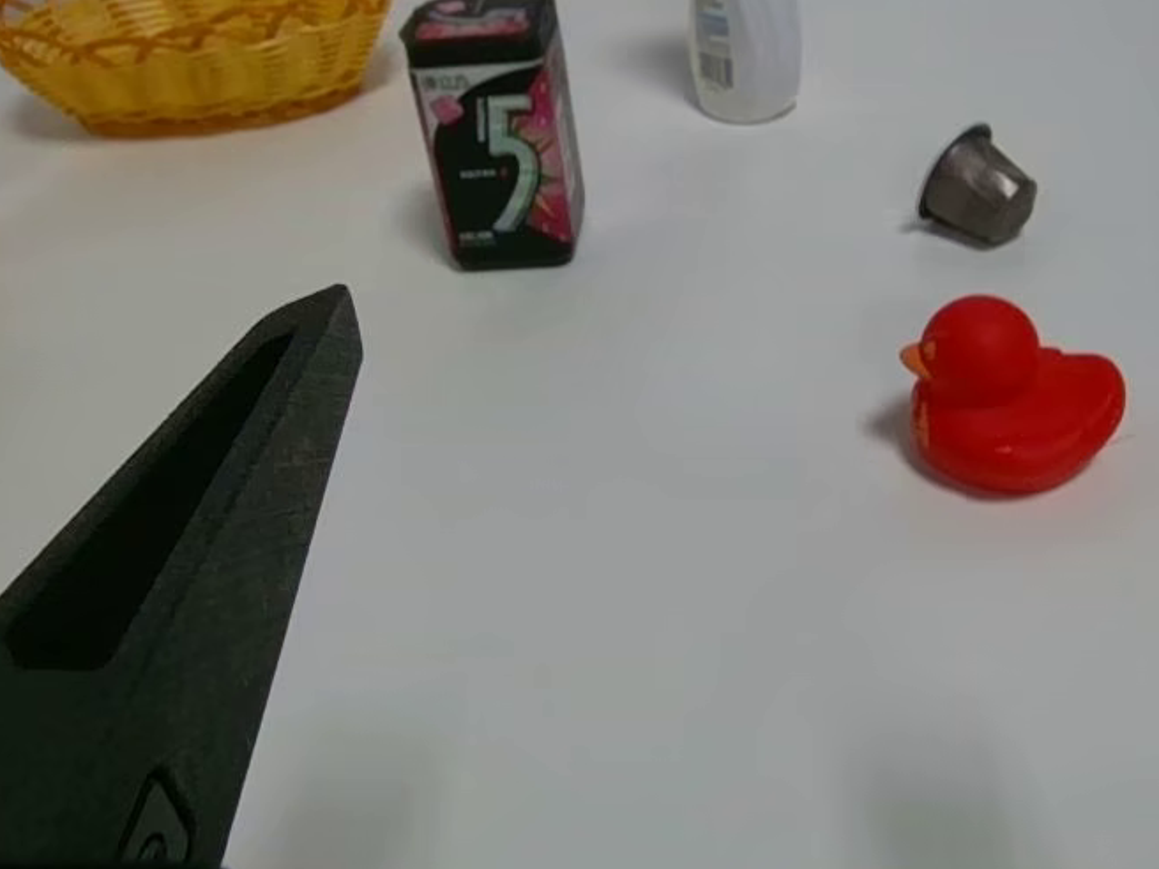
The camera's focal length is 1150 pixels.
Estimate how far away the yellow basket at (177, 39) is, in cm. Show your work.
Real size ~ 15.9 cm
Edges: (3, 63), (386, 10)
Apparent size = sqrt((386 - 3)**2 + (63 - 10)**2) = 387 px
Depth = focal length * real size / apparent size = 1150 * 15.9 / 387 = 47.2 cm
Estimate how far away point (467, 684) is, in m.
0.252
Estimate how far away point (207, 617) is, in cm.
8.3
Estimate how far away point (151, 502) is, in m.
0.088
